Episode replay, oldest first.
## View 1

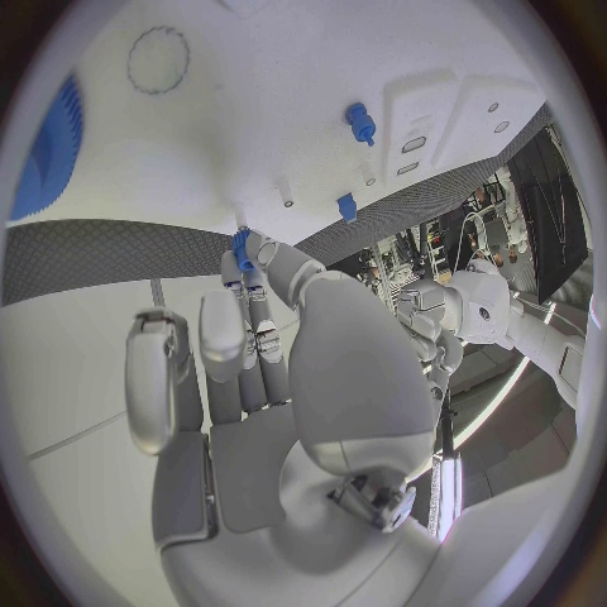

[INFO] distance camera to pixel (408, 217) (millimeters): 359
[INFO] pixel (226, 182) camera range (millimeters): 103
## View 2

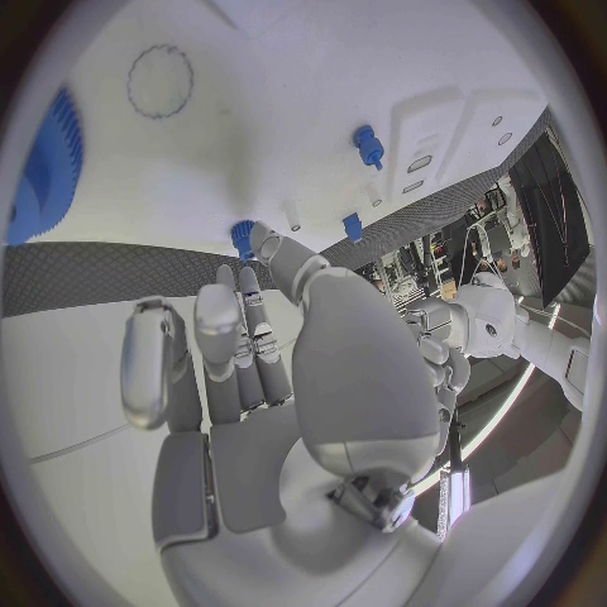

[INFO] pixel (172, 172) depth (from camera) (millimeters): 61
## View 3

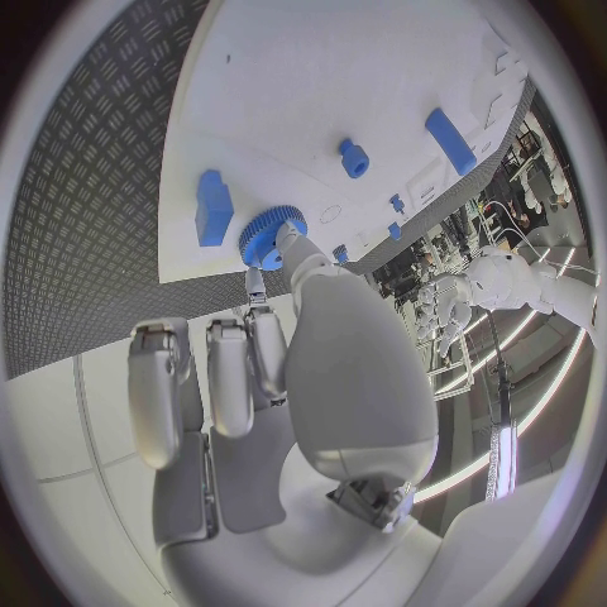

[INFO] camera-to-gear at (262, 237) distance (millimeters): 121
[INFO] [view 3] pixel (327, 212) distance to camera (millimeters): 159
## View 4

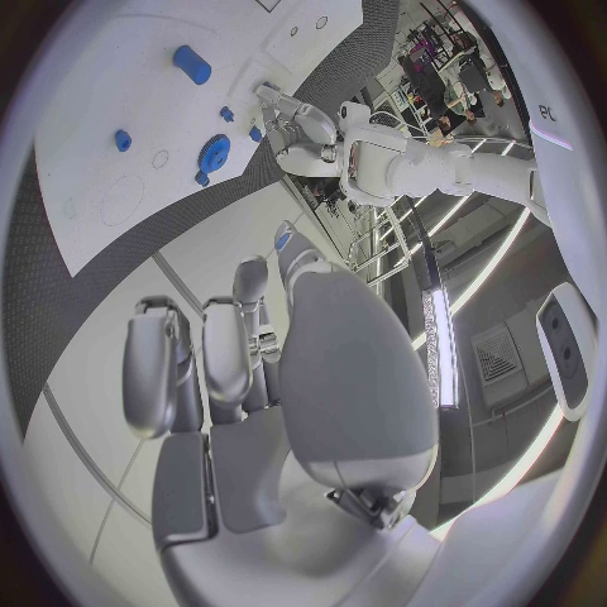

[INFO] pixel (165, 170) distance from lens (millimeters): 167
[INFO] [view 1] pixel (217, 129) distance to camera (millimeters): 64
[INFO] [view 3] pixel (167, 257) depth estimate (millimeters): 103
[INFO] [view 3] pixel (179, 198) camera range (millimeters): 74
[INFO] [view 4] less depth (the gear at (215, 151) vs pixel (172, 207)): gear at (215, 151)
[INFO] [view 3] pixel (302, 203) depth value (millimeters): 131
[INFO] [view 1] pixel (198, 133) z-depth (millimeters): 60
